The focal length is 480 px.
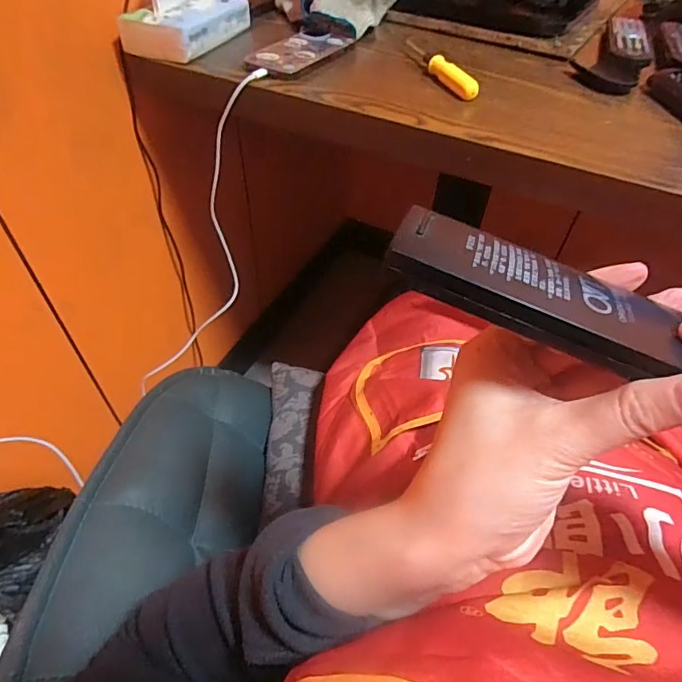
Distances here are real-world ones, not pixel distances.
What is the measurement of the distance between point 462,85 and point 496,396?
0.432 metres

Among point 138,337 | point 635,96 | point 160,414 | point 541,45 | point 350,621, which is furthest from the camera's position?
point 138,337

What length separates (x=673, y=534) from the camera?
0.260 m

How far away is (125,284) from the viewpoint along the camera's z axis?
2.378ft

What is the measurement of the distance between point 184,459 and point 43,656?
0.558 ft

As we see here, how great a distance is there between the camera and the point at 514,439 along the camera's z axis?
0.545 ft

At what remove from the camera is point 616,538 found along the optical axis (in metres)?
0.249

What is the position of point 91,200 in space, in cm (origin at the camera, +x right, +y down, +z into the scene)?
(-32.2, -18.1, 61.7)

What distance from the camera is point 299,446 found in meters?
0.499

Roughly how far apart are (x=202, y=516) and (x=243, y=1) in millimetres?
602

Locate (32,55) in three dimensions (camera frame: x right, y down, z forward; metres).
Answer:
(-0.307, -0.285, 0.477)

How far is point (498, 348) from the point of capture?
7.42 inches

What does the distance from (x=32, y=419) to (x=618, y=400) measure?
2.246 feet

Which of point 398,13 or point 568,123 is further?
point 398,13

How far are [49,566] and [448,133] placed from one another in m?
0.478

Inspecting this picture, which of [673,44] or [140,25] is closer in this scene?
[140,25]

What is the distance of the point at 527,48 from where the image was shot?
0.601m

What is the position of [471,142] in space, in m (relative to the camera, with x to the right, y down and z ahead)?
(0.126, -0.191, 0.460)

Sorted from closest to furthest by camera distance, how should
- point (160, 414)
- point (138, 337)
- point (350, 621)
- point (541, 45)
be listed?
point (350, 621), point (160, 414), point (541, 45), point (138, 337)

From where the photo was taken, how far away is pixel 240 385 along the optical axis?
0.543 meters

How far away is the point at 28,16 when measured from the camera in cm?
45.9

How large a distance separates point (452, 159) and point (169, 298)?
1.720 feet

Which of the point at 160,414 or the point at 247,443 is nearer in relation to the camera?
the point at 160,414
